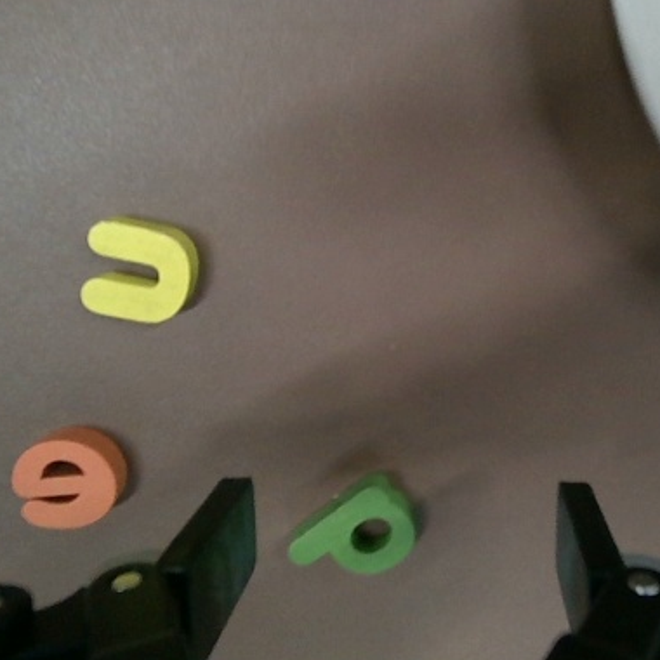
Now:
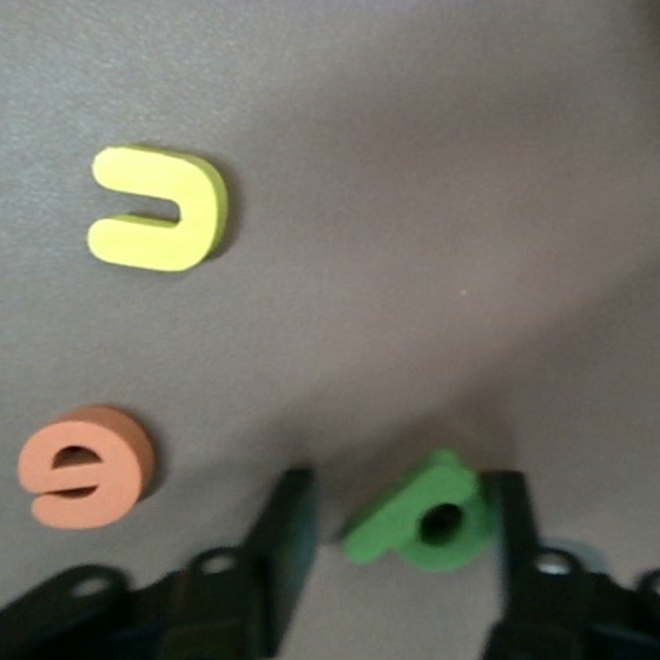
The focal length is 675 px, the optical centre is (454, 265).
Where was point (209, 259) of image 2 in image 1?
[181, 312]
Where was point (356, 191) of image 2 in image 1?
[307, 260]
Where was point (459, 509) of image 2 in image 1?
[388, 523]
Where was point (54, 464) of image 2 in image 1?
[43, 475]
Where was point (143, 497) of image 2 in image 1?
[117, 504]
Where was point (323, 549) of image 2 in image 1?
[269, 552]
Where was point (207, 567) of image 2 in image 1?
on the gripper
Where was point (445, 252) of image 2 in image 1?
[379, 312]
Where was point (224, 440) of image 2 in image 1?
[188, 458]
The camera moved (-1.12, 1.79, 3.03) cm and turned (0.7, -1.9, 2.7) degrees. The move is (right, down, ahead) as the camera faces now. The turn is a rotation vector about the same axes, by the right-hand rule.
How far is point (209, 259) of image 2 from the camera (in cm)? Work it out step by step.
Match in image 1: (181, 312)
Lens distortion: small
Without the rotation = (181, 312) rotated by (-0.7, 1.9, -2.7) degrees = (209, 332)
Parallax in y = 332 - 259 = 73 px
Pixels from centre = 332 - 265 = 67 px
Depth = (focal length · move down - pixels from centre · move ahead) / parallax = (675 · 1.79 - 67 · 3.03) / 73 = (1208.25 - 203.01) / 73 = 1005.24 / 73 = 13.8 cm
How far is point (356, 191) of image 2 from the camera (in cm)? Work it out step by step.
Match in image 1: (307, 260)
Lens distortion: small
Without the rotation = (307, 260) rotated by (-0.7, 1.9, -2.7) degrees = (330, 275)
Parallax in y = 275 - 191 = 84 px
Pixels from centre = 275 - 265 = 10 px
Depth = (focal length · move down - pixels from centre · move ahead) / parallax = (675 · 1.79 - 10 · 3.03) / 84 = (1208.25 - 30.3) / 84 = 1177.95 / 84 = 14.0 cm
